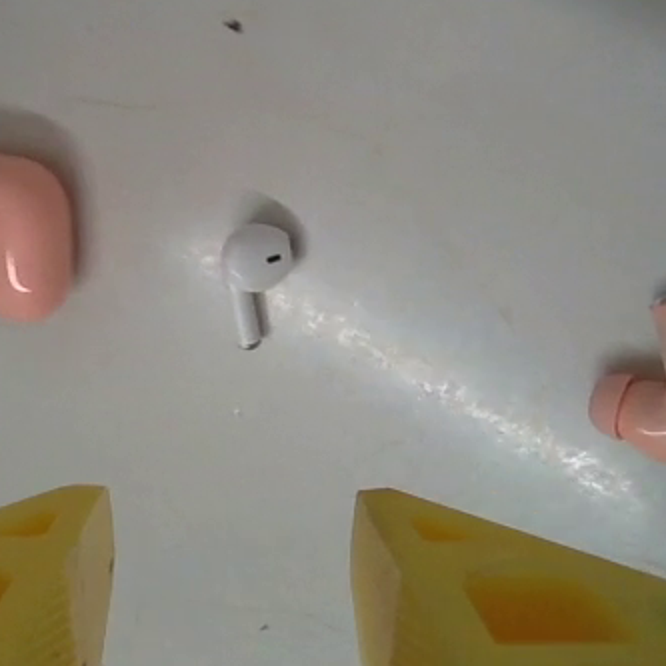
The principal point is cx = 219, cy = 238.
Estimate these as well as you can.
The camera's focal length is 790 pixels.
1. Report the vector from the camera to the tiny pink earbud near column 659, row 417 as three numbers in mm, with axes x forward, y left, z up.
(146, -83, -34)
